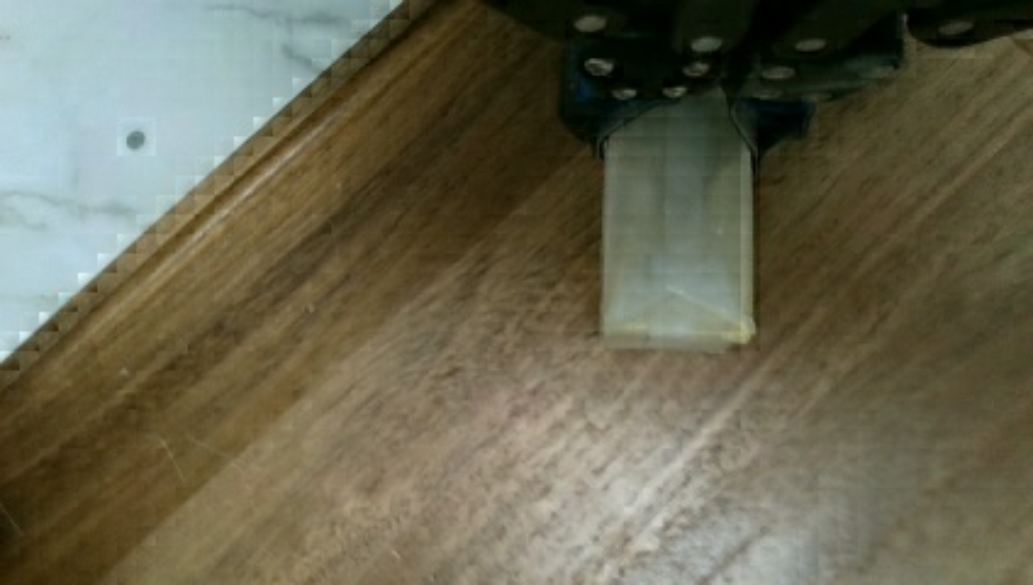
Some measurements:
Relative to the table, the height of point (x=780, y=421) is 0 millimeters.
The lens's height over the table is 193 millimeters.
